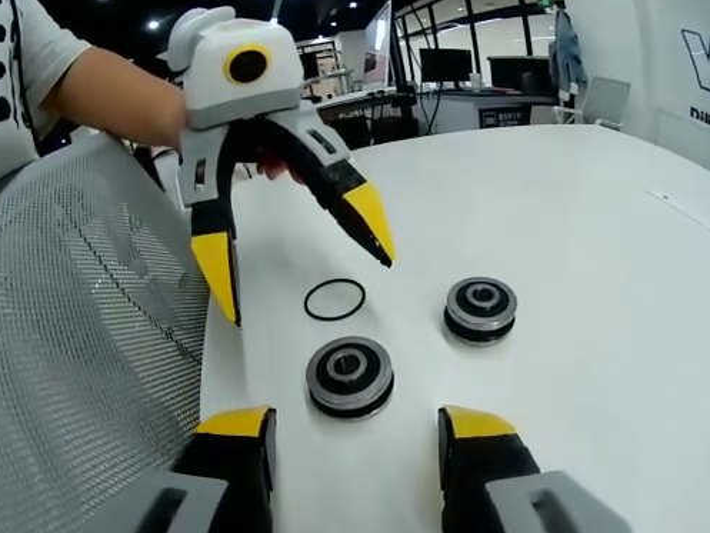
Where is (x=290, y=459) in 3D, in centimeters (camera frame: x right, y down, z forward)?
(-2.9, 8.9, 11.6)

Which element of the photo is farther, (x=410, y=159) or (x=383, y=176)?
(x=410, y=159)

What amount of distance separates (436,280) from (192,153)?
0.185 m

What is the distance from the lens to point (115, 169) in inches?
8.17

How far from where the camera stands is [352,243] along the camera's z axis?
0.272 m

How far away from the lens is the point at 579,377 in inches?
4.66

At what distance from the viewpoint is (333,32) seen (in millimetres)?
4121

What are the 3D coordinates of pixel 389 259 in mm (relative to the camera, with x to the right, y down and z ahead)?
(19, -4, 169)

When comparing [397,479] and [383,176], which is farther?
[383,176]

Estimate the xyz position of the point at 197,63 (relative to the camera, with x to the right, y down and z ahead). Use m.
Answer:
(-0.087, -0.114, 0.124)

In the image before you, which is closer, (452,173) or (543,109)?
(452,173)

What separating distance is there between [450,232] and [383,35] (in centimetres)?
68.5

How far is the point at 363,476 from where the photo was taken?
0.347 feet

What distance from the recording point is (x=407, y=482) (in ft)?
0.329

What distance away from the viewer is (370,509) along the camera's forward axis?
0.092 meters

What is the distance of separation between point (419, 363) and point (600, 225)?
9.77 inches

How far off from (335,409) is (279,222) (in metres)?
0.262

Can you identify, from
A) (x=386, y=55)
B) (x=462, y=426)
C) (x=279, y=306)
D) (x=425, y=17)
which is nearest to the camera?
(x=462, y=426)

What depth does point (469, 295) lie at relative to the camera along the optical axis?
16.1cm

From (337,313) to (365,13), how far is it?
5.401 m

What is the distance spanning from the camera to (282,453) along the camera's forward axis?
0.119 metres

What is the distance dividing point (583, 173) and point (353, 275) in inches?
15.85

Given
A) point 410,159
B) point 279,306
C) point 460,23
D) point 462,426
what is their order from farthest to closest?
point 460,23, point 410,159, point 279,306, point 462,426
